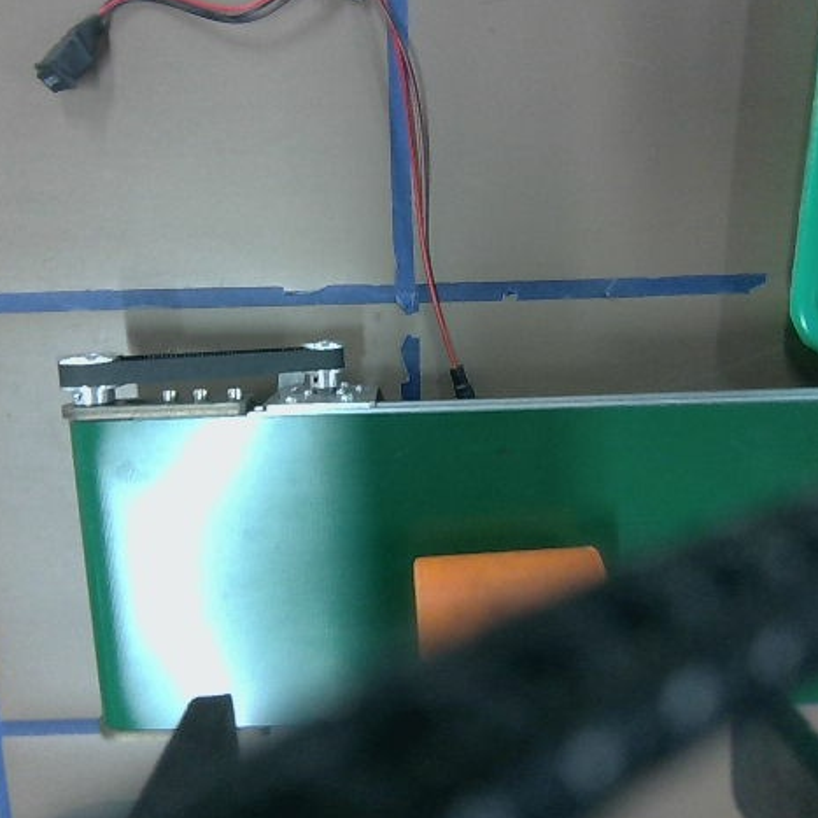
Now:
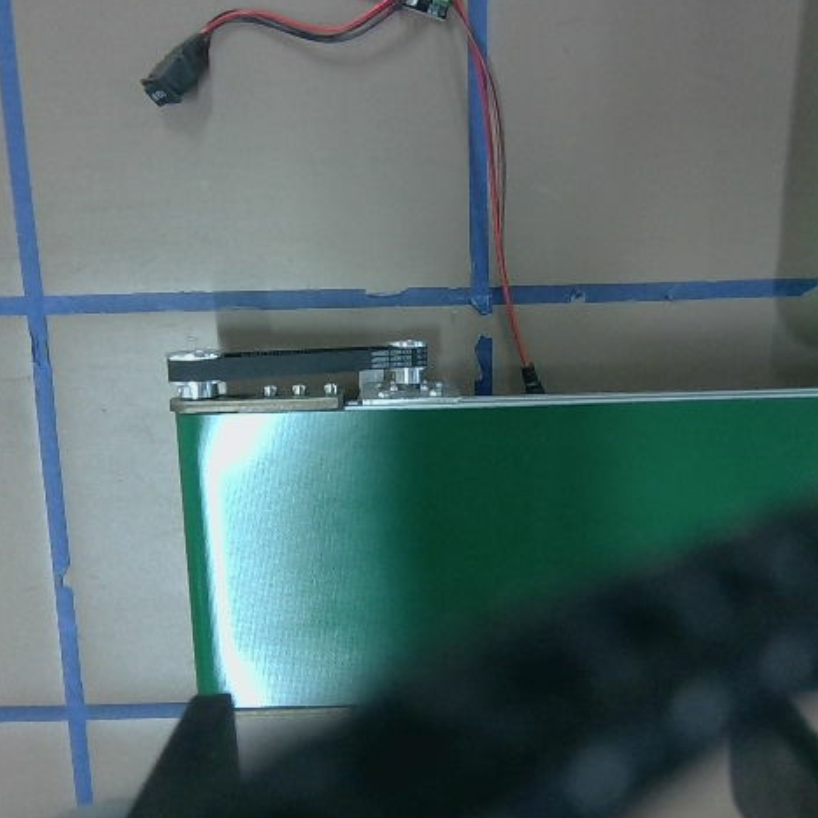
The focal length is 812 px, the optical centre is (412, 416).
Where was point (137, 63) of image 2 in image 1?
[31, 46]
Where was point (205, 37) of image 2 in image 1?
[104, 18]
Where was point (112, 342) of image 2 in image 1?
[16, 343]
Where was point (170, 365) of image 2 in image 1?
[61, 369]
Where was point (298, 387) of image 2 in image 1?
[199, 392]
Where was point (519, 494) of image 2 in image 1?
[436, 507]
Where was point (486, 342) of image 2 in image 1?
[412, 342]
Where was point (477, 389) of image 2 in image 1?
[404, 393]
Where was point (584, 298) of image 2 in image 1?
[516, 296]
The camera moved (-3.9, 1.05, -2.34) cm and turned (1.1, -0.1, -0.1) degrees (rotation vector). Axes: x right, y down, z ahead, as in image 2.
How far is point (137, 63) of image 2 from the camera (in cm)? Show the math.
Same point in image 1: (31, 46)
Lens distortion: small
With the camera's turn undone = (31, 46) rotated by (-1.1, 0.1, 0.1) degrees = (37, 64)
Shift in x = 37 - 137 = -100 px
Pixels from centre = 37 - 412 = -375 px
Depth = (focal length * move right - pixels from centre * move ahead) / shift = (812 * (-3.9) - (-375) * (-2.34)) / (-100) = (-3166.8 - 877.5) / (-100) = -4044.3 / (-100) = 40.4 cm
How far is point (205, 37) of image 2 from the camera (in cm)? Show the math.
Same point in image 1: (104, 18)
Lens distortion: small
With the camera's turn undone = (104, 18) rotated by (-1.1, 0.1, 0.1) degrees = (109, 37)
Shift in x = 109 - 205 = -96 px
Pixels from centre = 109 - 412 = -303 px
Depth = (focal length * move right - pixels from centre * move ahead) / shift = (812 * (-3.9) - (-303) * (-2.34)) / (-96) = (-3166.8 - 709.02) / (-96) = -3875.82 / (-96) = 40.4 cm
